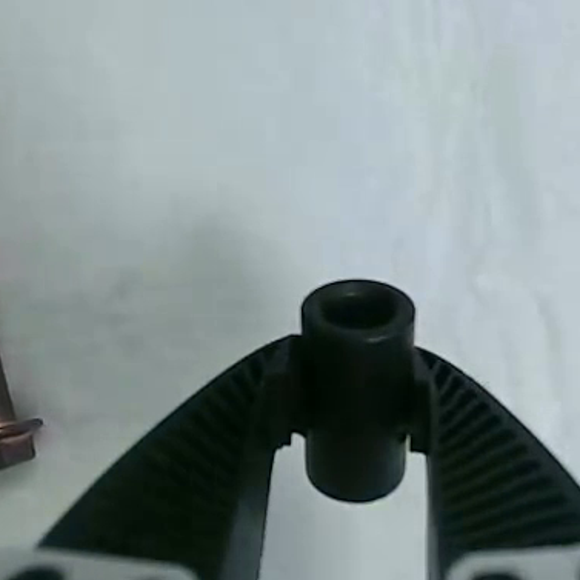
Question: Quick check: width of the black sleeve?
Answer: 2.4 centimeters

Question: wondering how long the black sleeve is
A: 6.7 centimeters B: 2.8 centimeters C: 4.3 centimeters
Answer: C

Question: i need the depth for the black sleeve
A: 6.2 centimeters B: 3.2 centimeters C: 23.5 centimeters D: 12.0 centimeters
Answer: D

